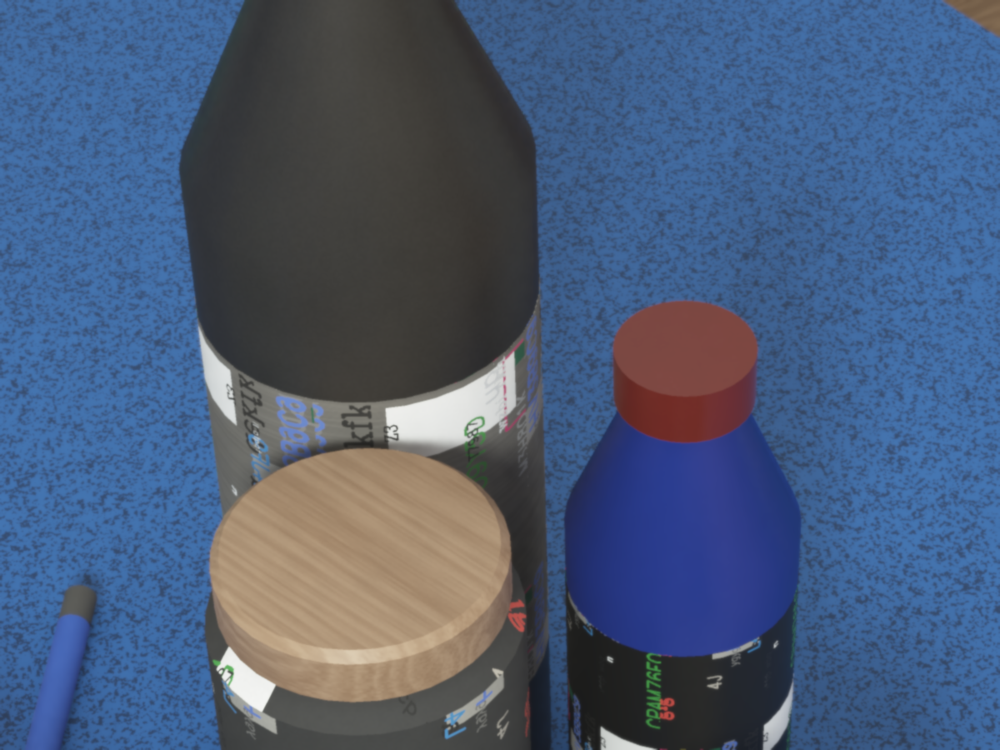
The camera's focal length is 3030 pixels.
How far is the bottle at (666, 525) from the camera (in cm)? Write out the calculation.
True size ≈ 5.1 cm
Edges: (564, 525), (800, 525)
Apparent size = 800 - 564 = 236 px
Depth = focal length × true size / apparent size = 3030 × 5.1 / 236 = 65.5 cm
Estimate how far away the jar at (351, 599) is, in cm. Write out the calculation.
True size ≈ 6.6 cm
Edges: (209, 599), (524, 599)
Apparent size = 524 - 209 = 315 px
Depth = focal length × true size / apparent size = 3030 × 6.6 / 315 = 63.5 cm
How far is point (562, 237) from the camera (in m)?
0.91
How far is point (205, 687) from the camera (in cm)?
78.2
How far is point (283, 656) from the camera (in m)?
0.60
